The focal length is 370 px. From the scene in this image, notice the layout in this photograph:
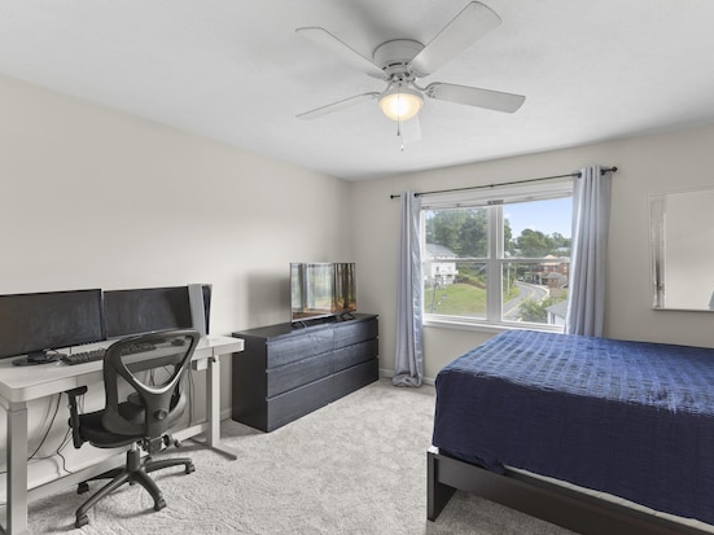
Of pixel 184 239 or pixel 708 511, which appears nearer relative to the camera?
pixel 708 511

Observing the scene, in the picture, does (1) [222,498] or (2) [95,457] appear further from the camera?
(2) [95,457]

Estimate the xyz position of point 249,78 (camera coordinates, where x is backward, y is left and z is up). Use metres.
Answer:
(-2.24, 0.63, 1.11)

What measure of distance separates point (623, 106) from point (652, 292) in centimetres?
155

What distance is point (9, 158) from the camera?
2323 millimetres

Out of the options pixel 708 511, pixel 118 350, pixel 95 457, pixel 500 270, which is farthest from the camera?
pixel 500 270

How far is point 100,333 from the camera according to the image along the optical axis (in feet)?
8.30

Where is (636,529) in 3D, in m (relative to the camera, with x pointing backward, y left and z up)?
(-1.51, -1.19, -1.11)

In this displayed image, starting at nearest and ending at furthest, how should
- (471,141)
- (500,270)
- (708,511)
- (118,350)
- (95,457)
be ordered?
(708,511), (118,350), (95,457), (471,141), (500,270)

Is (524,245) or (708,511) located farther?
(524,245)

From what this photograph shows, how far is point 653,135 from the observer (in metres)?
2.95

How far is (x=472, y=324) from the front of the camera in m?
4.00

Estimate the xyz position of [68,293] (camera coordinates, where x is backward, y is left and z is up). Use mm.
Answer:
(-2414, 1771, -161)

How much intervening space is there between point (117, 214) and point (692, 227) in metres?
4.38

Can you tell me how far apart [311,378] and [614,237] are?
9.90 feet

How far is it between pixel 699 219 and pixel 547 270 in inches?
48.3

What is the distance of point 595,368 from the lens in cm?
208

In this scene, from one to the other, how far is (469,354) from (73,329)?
2.50 metres

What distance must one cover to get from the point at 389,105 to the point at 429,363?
3131mm

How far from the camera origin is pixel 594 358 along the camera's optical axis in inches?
91.5

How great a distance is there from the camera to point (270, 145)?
3.46 meters

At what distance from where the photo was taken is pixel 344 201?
480 cm

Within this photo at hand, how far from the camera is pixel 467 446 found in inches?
74.8
